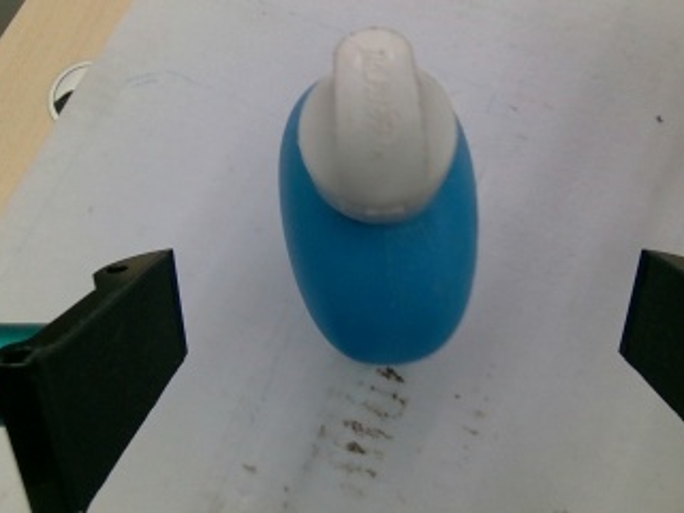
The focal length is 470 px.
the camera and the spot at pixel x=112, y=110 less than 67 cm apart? Yes
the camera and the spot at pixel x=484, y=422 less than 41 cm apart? Yes
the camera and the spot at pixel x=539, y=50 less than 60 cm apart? Yes
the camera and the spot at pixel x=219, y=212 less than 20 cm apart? No
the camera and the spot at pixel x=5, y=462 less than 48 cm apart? Yes
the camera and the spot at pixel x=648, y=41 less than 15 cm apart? No
